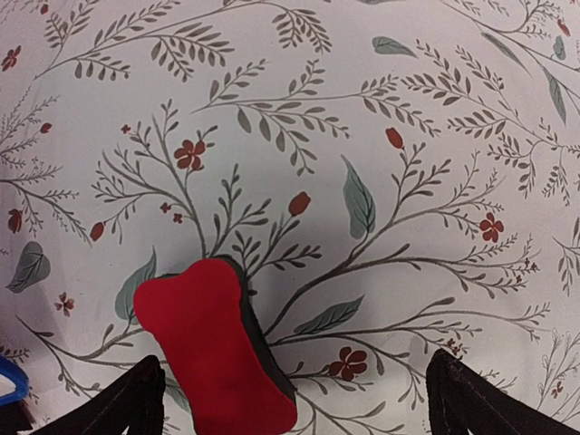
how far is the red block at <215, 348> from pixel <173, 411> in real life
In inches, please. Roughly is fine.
2 inches.
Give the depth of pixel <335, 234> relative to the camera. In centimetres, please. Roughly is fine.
12 centimetres.
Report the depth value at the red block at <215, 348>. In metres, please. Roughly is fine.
0.09 metres.
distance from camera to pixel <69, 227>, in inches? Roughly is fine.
4 inches.
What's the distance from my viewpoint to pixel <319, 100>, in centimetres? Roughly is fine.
12 centimetres.
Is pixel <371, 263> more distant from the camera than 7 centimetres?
Yes.
